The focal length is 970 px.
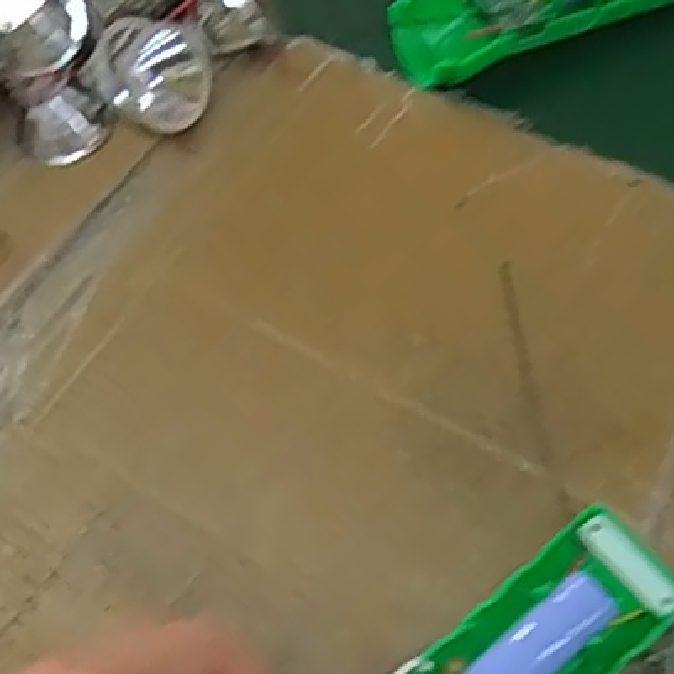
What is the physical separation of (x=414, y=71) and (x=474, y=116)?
0.043 metres

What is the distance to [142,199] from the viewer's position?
41.1cm

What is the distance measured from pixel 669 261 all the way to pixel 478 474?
0.108 m

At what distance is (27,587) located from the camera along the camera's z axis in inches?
13.37

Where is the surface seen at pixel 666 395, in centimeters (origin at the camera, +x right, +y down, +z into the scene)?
(11.6, 2.1, 33.4)

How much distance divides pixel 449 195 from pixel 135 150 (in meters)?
0.138

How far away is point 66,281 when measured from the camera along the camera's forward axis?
39.7 cm

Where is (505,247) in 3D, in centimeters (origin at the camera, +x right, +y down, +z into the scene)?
(6.5, -3.5, 37.2)

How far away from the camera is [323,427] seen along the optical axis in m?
0.352

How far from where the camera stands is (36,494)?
357 millimetres

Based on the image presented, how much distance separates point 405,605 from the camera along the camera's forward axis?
1.046ft

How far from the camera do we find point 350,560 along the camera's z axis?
1.084 ft

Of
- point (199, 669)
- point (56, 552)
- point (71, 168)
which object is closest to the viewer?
point (199, 669)

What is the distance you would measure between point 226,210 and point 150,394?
0.276 feet

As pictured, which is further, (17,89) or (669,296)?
(17,89)

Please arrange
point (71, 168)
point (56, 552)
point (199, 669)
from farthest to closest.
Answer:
1. point (71, 168)
2. point (56, 552)
3. point (199, 669)

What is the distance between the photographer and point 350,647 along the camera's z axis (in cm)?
31.5

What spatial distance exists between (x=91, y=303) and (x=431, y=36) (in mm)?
188

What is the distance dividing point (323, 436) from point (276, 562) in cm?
4.8

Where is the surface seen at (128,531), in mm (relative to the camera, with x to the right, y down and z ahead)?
(-74, 69, 345)

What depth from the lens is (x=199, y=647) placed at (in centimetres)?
27.8

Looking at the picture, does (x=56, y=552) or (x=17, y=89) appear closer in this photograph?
(x=56, y=552)
